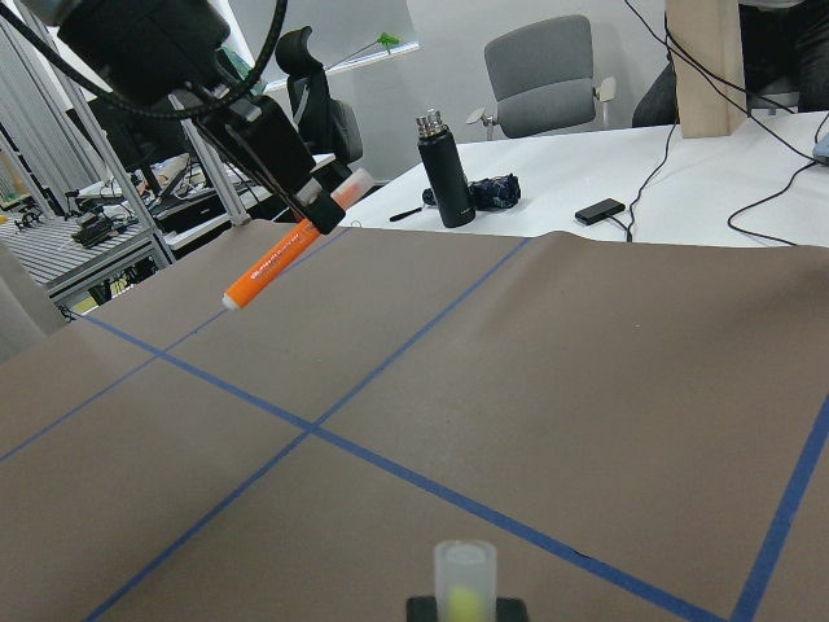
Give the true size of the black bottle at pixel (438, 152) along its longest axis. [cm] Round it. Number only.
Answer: 22
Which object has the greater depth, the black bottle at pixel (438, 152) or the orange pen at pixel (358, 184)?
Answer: black bottle
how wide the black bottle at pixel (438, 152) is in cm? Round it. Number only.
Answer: 7
